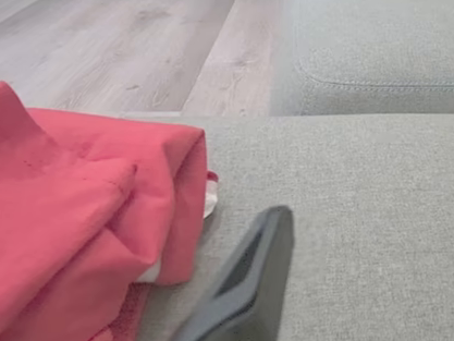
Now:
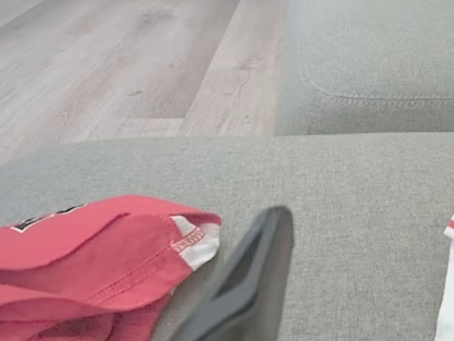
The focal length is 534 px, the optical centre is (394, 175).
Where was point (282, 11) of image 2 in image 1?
[277, 9]
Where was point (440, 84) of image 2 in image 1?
[428, 71]
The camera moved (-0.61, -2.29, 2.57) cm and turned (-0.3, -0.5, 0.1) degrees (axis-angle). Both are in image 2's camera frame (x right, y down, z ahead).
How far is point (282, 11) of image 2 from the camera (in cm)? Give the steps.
Same point in image 1: (277, 9)
Lens distortion: small
Corrected for the turn = (277, 9) rotated by (0.3, 0.5, -0.1) degrees = (281, 6)
Parallax in y = 6 - 11 = -5 px, too small to triangulate
Estimated depth ≈ 203.6 cm
